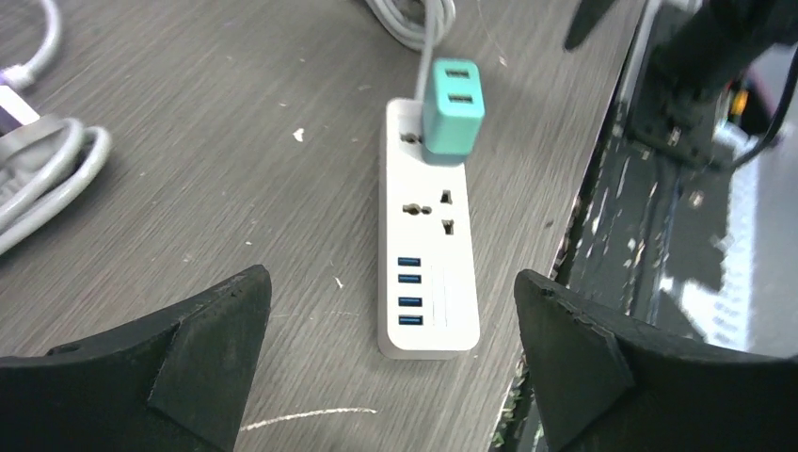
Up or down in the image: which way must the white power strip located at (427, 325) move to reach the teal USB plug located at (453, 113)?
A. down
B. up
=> B
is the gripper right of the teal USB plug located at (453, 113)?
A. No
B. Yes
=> A
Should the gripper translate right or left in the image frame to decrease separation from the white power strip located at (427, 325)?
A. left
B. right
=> B
